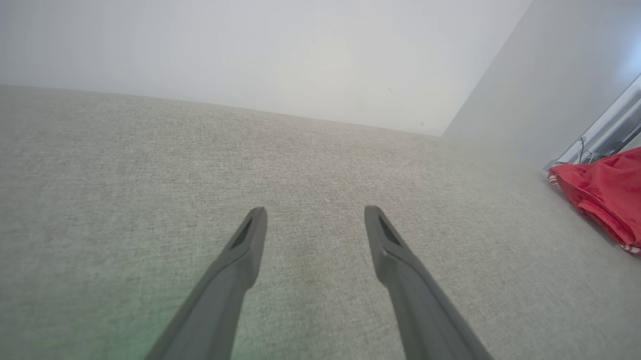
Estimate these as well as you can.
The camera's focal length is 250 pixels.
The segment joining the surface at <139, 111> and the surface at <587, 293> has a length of 38.8 centimeters.
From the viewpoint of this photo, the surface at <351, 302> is 12.6 centimeters away.
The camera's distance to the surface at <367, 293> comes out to 13.1 centimeters.
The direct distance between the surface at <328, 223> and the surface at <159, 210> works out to 10.0 centimeters.
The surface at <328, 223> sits 15.9 centimeters from the camera.
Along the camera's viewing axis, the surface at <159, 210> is 13.9 centimeters out.
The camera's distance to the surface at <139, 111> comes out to 20.9 centimeters.
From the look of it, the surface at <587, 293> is 17.3 centimeters from the camera.
